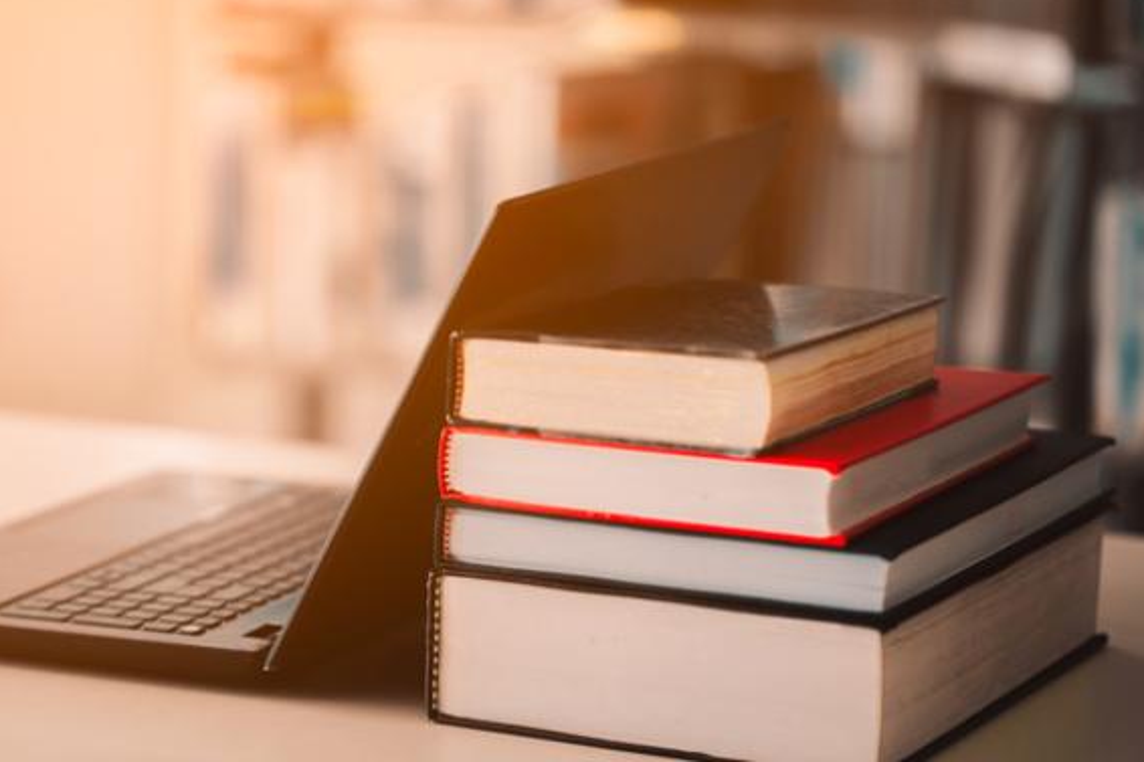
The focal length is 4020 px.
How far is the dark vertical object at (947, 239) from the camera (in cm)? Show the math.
Edge pixels: (951, 84), (951, 363)
Actual size ≈ 31.9 cm
Size in the image = 363 − 84 = 279 px
Distance = focal length × actual size / size in the image = 4020 × 31.9 / 279 = 459.6 cm
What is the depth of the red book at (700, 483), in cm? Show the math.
Edge pixels: (443, 498), (1028, 433)
Actual size ≈ 23.8 cm
Size in the image = √((1028 − 443)² + (498 − 433)²) = 589 px
Distance = focal length × actual size / size in the image = 4020 × 23.8 / 589 = 162.4 cm
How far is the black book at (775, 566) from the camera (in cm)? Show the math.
Edge pixels: (444, 558), (1106, 478)
Actual size ≈ 27.1 cm
Size in the image = √((1106 − 444)² + (558 − 478)²) = 667 px
Distance = focal length × actual size / size in the image = 4020 × 27.1 / 667 = 163.3 cm
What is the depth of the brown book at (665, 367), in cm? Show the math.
Edge pixels: (453, 352), (933, 376)
Actual size ≈ 19.5 cm
Size in the image = √((933 − 453)² + (376 − 352)²) = 481 px
Distance = focal length × actual size / size in the image = 4020 × 19.5 / 481 = 163.0 cm
